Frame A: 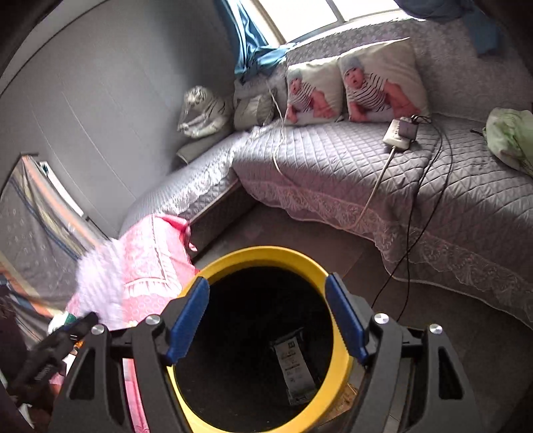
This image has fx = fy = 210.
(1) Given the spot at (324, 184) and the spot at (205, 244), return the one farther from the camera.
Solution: Of the spot at (324, 184) and the spot at (205, 244), the more distant from the viewpoint is the spot at (205, 244).
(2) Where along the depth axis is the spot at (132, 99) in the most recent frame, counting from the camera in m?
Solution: The range from the camera to the spot at (132, 99) in the most recent frame is 1.37 m.
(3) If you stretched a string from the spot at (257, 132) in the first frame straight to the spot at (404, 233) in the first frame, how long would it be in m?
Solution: The distance from the spot at (257, 132) in the first frame to the spot at (404, 233) in the first frame is 1.10 m.
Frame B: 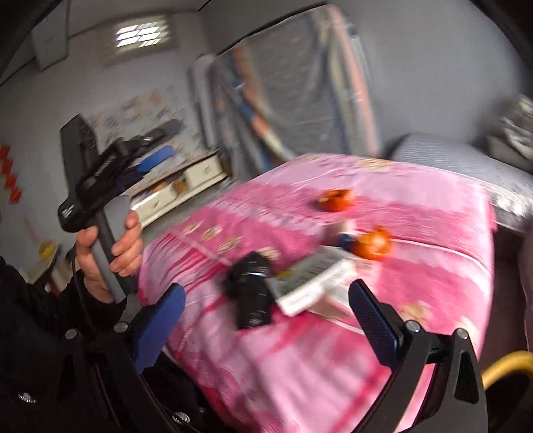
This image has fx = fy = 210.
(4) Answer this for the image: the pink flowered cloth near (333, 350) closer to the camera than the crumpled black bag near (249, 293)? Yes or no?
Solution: yes
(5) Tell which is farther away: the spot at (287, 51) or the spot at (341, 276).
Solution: Between the spot at (287, 51) and the spot at (341, 276), the object deeper in the scene is the spot at (287, 51).
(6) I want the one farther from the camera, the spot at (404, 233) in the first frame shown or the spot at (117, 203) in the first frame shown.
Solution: Of the spot at (404, 233) in the first frame shown and the spot at (117, 203) in the first frame shown, the camera is farther from the spot at (117, 203) in the first frame shown.
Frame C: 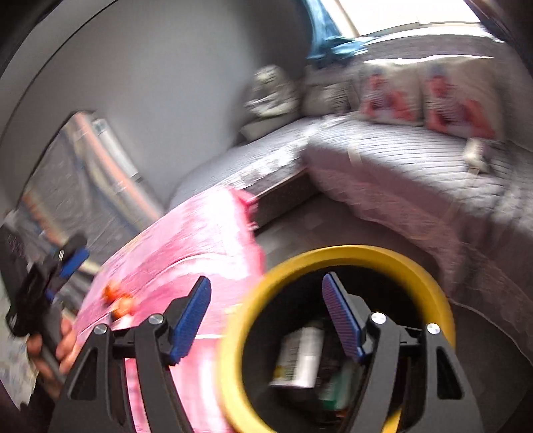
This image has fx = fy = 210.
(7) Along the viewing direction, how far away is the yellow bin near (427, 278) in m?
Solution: The camera's distance to the yellow bin near (427, 278) comes out to 0.17 m.
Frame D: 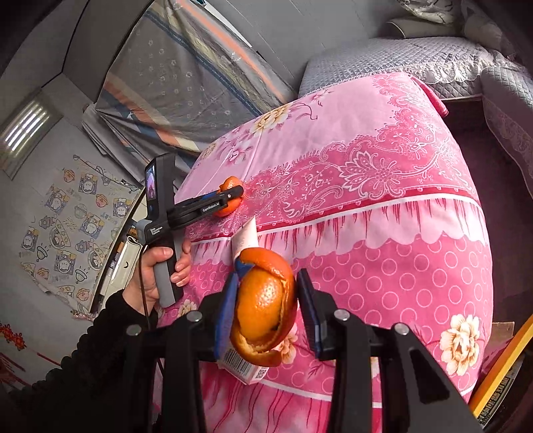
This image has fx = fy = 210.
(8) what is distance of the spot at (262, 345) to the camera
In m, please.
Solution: The z-distance from the camera to the spot at (262, 345) is 0.10 m.
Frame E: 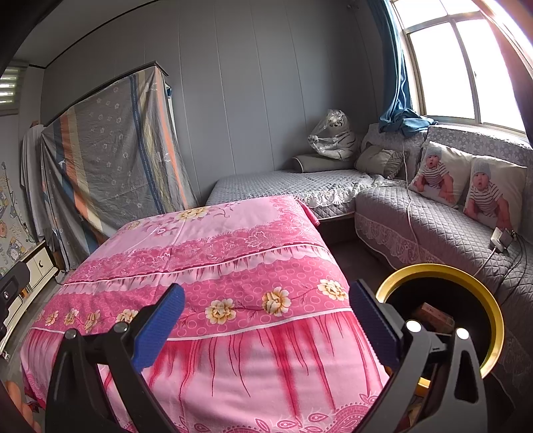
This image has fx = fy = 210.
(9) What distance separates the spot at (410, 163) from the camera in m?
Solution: The range from the camera to the spot at (410, 163) is 1.24 m.
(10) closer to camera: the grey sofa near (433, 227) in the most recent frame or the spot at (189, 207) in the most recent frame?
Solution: Between the grey sofa near (433, 227) in the most recent frame and the spot at (189, 207) in the most recent frame, the lens is nearest to the grey sofa near (433, 227) in the most recent frame.
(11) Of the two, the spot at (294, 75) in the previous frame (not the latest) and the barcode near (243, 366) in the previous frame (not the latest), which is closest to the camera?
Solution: From the camera's viewpoint, the closer of the spot at (294, 75) in the previous frame (not the latest) and the barcode near (243, 366) in the previous frame (not the latest) is the barcode near (243, 366) in the previous frame (not the latest).
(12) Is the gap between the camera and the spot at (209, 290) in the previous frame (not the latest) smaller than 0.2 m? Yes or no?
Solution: no
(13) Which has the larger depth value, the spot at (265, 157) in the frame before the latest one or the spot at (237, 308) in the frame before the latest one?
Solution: Out of the spot at (265, 157) in the frame before the latest one and the spot at (237, 308) in the frame before the latest one, the one further from the camera is the spot at (265, 157) in the frame before the latest one.
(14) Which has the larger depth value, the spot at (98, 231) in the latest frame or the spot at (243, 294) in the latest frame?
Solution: Depth comparison of the spot at (98, 231) in the latest frame and the spot at (243, 294) in the latest frame: the farther is the spot at (98, 231) in the latest frame.
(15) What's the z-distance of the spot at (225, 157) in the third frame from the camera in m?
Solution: The camera's distance to the spot at (225, 157) in the third frame comes out to 1.58 m.
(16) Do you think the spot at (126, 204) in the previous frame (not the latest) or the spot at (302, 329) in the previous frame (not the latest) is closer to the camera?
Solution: Of the spot at (126, 204) in the previous frame (not the latest) and the spot at (302, 329) in the previous frame (not the latest), the one in front from the camera's view is the spot at (302, 329) in the previous frame (not the latest).
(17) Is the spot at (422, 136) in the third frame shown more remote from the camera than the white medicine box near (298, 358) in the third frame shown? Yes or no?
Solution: yes
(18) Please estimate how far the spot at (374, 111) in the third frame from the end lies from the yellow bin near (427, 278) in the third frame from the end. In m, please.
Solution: The vector from the spot at (374, 111) in the third frame from the end to the yellow bin near (427, 278) in the third frame from the end has a length of 1.00 m.
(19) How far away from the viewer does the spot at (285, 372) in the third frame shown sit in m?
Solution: By my estimate, the spot at (285, 372) in the third frame shown is 0.24 m from the camera.
